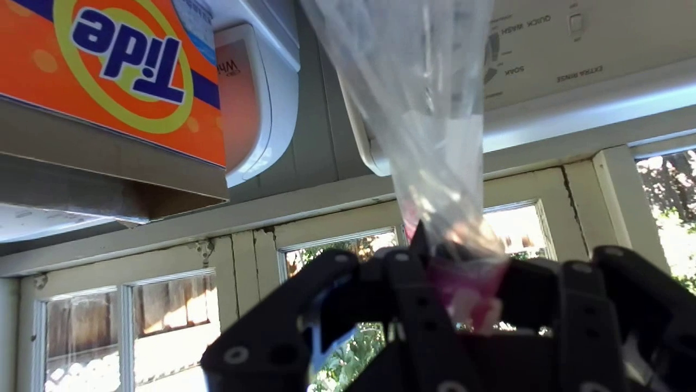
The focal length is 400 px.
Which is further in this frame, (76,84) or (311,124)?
(311,124)

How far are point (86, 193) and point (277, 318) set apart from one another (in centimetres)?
35.9

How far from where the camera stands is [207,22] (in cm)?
43.7

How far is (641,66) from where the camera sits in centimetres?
41.4

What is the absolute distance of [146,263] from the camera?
874mm

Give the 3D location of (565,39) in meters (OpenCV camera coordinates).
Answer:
(0.225, -0.166, 0.417)

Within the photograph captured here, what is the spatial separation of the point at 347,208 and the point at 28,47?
552 mm

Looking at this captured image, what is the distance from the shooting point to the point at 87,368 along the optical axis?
0.896 metres

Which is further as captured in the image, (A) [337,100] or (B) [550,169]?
(A) [337,100]

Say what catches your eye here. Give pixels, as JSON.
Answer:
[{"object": "bag", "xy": [424, 81]}]

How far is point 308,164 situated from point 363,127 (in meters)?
0.352

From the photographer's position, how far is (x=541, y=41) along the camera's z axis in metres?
0.422

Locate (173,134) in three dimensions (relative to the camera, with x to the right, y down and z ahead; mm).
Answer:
(-158, -57, 356)

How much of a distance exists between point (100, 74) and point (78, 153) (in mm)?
69

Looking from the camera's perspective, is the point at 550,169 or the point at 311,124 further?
the point at 311,124

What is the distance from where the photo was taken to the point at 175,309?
86.6cm

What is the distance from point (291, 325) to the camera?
0.096 metres

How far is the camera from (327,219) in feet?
2.539
